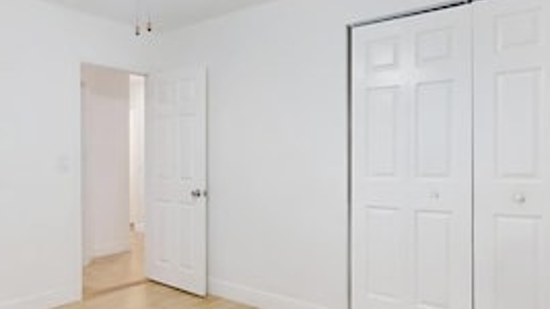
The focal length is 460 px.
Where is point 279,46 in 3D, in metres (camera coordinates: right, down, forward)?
(0.00, -0.86, 3.65)

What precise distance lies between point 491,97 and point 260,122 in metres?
1.70

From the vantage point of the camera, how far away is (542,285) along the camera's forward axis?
2609 mm

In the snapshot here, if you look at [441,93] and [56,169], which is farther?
[56,169]

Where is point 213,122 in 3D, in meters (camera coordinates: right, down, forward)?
(-0.59, -0.29, 4.08)

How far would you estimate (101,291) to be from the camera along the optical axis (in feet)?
13.3

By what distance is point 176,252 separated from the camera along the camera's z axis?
167 inches

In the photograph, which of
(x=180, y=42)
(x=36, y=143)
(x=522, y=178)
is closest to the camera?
(x=522, y=178)

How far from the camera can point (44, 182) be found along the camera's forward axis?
3532mm

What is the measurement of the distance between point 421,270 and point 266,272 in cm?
124

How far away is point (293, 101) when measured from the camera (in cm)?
358

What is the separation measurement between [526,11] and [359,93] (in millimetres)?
1050

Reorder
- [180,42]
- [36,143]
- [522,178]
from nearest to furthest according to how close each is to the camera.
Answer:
[522,178] < [36,143] < [180,42]

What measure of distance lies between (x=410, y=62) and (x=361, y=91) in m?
0.37

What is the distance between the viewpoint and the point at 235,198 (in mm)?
3933

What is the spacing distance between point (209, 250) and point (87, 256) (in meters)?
1.99

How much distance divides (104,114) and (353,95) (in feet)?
11.4

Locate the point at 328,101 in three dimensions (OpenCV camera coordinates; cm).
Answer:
(36, -39, 339)

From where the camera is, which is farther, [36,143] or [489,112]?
[36,143]

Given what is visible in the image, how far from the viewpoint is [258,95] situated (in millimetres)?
3772

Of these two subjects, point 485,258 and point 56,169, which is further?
point 56,169

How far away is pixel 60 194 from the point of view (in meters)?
3.65

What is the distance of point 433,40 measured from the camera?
2.96 meters
